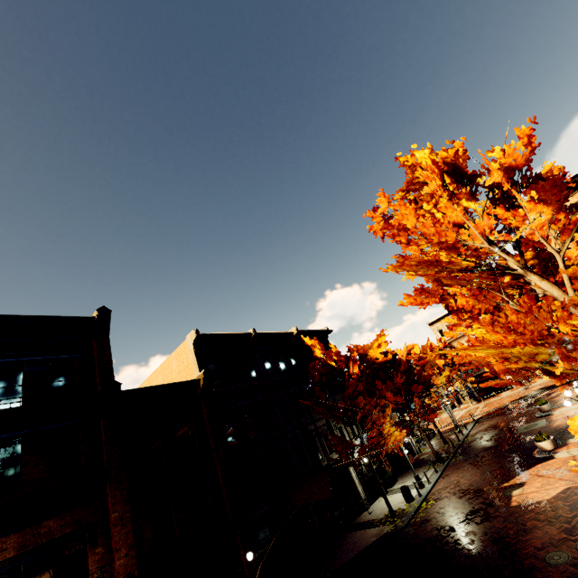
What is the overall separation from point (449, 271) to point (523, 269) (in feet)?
4.68

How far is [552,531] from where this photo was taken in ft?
34.1

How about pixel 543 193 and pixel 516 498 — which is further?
pixel 516 498

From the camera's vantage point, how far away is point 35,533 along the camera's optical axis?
9852mm

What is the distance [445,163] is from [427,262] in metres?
2.23

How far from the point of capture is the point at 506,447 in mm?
20750

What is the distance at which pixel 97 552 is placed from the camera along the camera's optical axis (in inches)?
415

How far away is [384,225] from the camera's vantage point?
7.16m

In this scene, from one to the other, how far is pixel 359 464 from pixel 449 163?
18.5 meters

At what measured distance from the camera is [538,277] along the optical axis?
19.3ft

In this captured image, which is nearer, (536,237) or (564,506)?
(536,237)

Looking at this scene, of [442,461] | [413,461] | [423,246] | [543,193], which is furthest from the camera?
[413,461]

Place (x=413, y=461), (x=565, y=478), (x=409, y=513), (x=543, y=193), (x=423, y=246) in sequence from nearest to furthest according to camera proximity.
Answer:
(x=543, y=193) → (x=423, y=246) → (x=565, y=478) → (x=409, y=513) → (x=413, y=461)

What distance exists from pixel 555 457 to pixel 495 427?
13.0m

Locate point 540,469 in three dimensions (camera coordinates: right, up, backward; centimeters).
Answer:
(1332, -954, -1530)

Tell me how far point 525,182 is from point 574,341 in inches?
112

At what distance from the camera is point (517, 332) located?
4754 mm

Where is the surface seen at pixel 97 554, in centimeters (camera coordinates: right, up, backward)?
(-697, -967, -1054)

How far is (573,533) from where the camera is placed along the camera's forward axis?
32.3 ft

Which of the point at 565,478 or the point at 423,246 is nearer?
the point at 423,246

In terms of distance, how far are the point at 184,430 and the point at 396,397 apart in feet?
59.6

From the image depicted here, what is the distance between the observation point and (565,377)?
5.85m

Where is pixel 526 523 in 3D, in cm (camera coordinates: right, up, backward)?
(942, -931, -1148)
